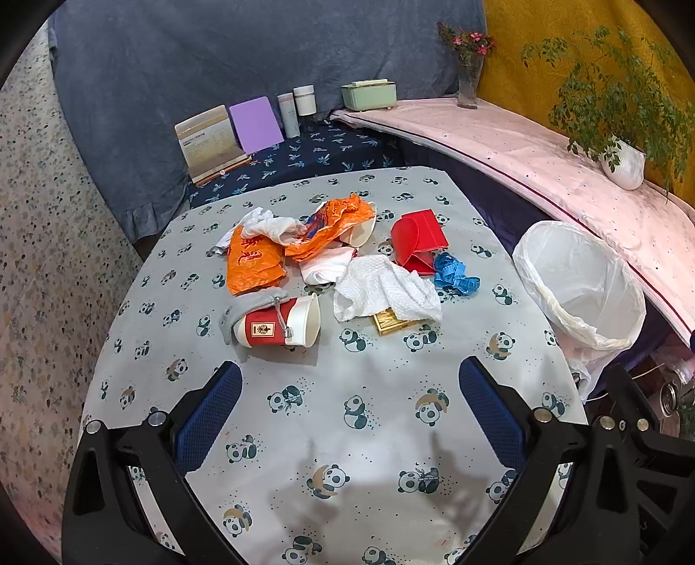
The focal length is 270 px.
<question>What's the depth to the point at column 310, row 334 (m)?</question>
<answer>Somewhere near 0.258 metres.</answer>
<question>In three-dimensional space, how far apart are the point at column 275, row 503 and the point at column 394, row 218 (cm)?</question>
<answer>approx 41.1 centimetres</answer>
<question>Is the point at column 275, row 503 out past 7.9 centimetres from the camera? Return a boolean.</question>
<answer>true</answer>
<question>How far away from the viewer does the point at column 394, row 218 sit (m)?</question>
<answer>It's about 0.418 metres away.</answer>
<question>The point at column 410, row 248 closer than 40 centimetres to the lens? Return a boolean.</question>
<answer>true</answer>
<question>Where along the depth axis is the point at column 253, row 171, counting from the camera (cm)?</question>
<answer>Estimated at 73.9 centimetres.</answer>
